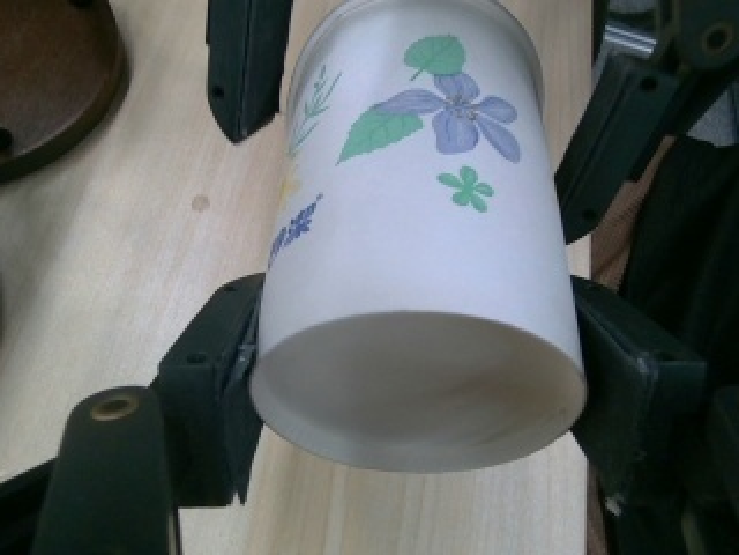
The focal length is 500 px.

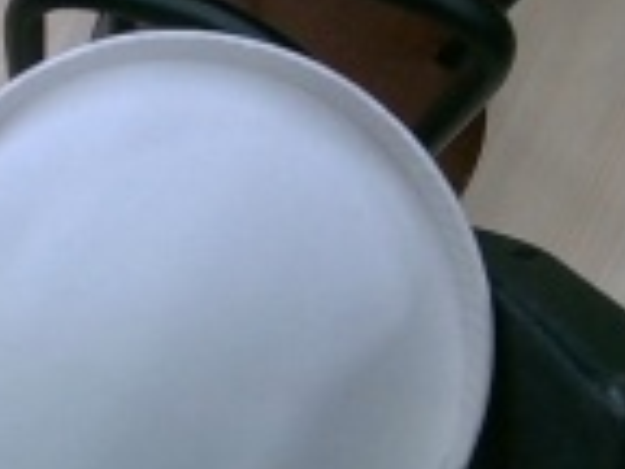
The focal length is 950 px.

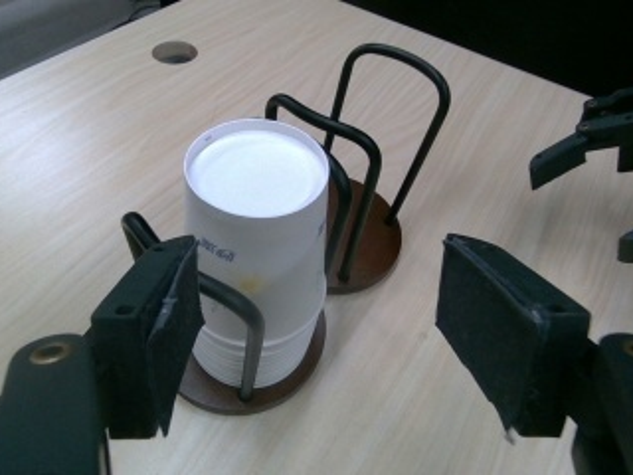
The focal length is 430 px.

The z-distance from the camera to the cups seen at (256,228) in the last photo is 15 centimetres.
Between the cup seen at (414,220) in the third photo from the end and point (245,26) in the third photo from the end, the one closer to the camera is the cup seen at (414,220) in the third photo from the end.
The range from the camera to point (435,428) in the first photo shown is 8 centimetres.
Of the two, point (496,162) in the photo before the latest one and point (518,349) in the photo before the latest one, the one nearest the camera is point (518,349) in the photo before the latest one.
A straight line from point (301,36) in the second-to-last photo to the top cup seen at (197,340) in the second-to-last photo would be 19 centimetres long.
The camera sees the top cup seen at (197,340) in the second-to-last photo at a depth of 8 centimetres.
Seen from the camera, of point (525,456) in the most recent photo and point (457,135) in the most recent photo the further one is point (457,135) in the most recent photo.
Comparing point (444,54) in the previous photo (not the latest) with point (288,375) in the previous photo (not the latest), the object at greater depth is point (444,54) in the previous photo (not the latest).
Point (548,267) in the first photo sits 7 centimetres from the camera.
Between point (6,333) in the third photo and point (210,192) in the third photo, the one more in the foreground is point (210,192) in the third photo.
